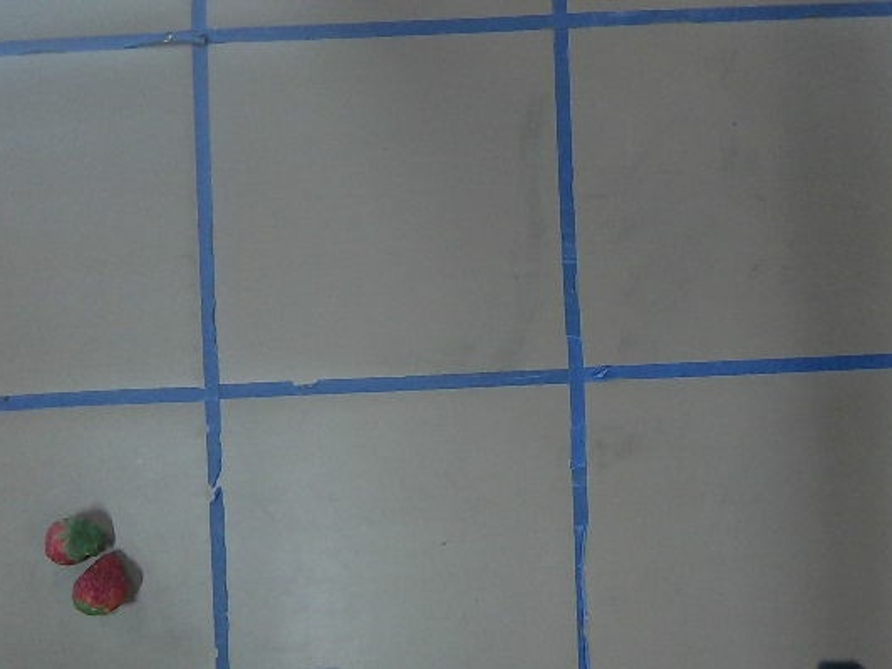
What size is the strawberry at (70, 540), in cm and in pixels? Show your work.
Physical size ≈ 3.8 cm
Opposite edges: (46, 540), (108, 540)
Size in the image = 108 − 46 = 62 px
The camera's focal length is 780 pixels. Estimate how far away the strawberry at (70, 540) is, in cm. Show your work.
Distance = focal length × physical size / size in the image = 780 × 3.8 / 62 = 47.8 cm
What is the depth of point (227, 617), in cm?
52.2
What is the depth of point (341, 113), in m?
0.52
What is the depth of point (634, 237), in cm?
52.3
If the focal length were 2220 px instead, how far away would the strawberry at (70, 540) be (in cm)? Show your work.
Distance = focal length × physical size / size in the image = 2220 × 3.8 / 62 = 136.1 cm
